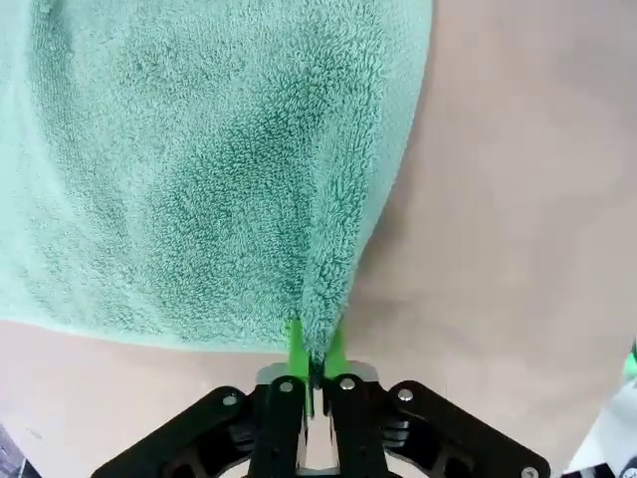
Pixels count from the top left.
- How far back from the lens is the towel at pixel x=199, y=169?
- roughly 13.2 centimeters
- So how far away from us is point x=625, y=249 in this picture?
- roughly 12.5 centimeters
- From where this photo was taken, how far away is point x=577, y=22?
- roughly 9.5 centimeters
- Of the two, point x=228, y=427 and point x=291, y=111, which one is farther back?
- point x=291, y=111
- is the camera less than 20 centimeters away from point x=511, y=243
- yes
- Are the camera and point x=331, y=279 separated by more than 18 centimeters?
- no
